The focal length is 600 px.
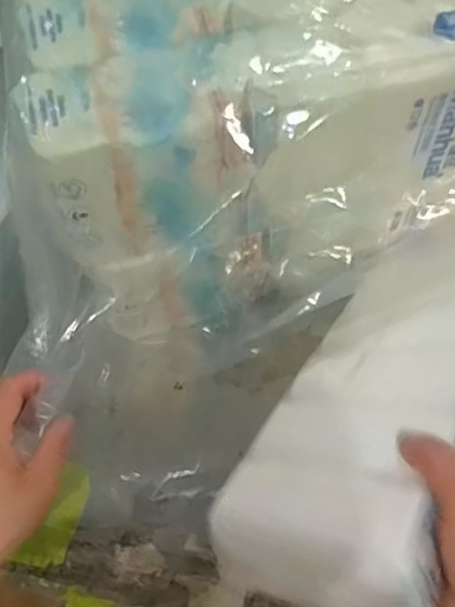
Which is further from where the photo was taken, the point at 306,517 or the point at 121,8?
the point at 121,8

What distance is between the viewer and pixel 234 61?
48.1 centimetres

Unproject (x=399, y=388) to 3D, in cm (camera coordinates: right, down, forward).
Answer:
(11.8, 6.0, 41.6)

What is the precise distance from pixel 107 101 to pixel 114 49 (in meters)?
0.060

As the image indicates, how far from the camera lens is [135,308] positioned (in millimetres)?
606

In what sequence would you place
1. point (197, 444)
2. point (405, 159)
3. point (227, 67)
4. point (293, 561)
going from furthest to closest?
1. point (197, 444)
2. point (405, 159)
3. point (227, 67)
4. point (293, 561)

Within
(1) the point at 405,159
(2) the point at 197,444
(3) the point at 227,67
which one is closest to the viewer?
(3) the point at 227,67

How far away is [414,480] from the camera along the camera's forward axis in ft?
1.118

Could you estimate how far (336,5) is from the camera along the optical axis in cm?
51.5

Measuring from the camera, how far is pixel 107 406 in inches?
23.90

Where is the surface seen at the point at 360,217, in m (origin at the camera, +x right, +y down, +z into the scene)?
(0.124, -0.078, 0.587)

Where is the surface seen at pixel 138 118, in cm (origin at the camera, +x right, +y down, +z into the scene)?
(-6.6, -13.2, 45.4)

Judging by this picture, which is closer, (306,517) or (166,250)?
(306,517)

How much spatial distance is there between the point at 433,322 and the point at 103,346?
1.099 ft

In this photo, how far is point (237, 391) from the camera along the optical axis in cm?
63.2

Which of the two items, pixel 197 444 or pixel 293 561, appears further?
pixel 197 444

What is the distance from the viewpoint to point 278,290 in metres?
0.639

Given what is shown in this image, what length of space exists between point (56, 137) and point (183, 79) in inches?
4.12

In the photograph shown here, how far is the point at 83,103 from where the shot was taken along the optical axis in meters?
0.461

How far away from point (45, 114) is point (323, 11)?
23.4 cm

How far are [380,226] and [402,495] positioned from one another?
0.339m

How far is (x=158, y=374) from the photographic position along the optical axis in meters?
0.634

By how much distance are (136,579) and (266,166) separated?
0.379 metres
